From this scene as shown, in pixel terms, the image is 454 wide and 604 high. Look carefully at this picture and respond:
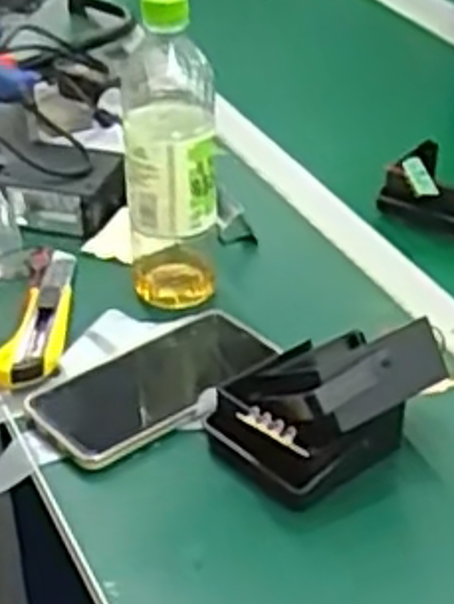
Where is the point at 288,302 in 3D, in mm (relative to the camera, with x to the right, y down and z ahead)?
(49, 1, 896)

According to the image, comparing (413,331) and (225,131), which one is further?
(225,131)

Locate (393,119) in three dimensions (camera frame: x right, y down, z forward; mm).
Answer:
(221, -239, 1500)

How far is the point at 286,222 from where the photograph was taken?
898 mm

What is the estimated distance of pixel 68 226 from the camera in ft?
3.134

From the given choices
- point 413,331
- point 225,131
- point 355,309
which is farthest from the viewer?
point 225,131

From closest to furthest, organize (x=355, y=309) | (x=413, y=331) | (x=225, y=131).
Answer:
(x=413, y=331), (x=355, y=309), (x=225, y=131)

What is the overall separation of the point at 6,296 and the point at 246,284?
19.0cm

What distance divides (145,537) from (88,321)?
204 millimetres

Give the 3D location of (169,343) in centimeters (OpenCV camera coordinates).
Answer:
(-4.1, 3.1, 80.2)

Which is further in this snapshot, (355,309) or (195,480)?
(355,309)

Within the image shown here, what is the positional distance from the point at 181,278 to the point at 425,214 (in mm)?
224

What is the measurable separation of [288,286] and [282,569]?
32.7 cm

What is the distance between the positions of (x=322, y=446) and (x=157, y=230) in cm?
23.6

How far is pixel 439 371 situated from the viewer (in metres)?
0.660

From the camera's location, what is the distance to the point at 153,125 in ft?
2.549

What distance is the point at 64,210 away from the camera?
0.942 meters

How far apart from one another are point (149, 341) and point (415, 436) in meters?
0.205

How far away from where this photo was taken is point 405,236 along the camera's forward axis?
0.950m

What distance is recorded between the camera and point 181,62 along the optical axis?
2.544ft

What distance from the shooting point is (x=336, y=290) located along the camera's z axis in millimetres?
890

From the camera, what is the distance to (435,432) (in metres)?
0.698
